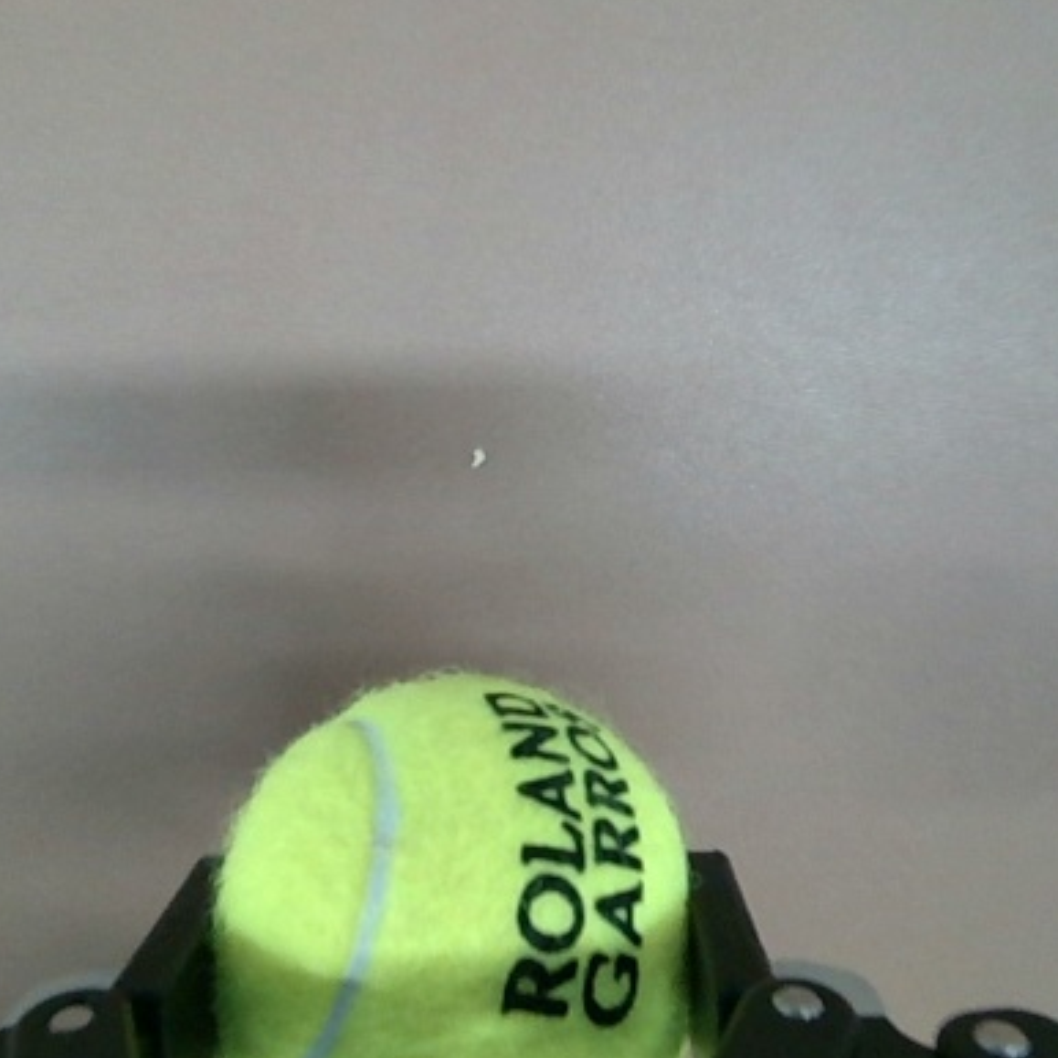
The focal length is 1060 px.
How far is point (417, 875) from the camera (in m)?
0.12
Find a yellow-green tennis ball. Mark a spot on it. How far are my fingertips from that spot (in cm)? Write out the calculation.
Where the fingertips would meet: at (462, 897), depth ≈ 16.4 cm
Yellow-green tennis ball: at (450, 892), depth ≈ 11.7 cm
Ahead = object depth - fingertip depth = 11.7 - 16.4 = -4.7 cm
Right of the fingertips ≈ 0.2 cm
Down from the fingertips ≈ -1.8 cm
Straight-line distance = √(ahead² + right² + down²) = √((-4.7)² + 0.2² + (-1.8)²) = 5.0 cm
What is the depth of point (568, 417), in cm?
29.5
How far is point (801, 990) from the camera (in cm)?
11.3
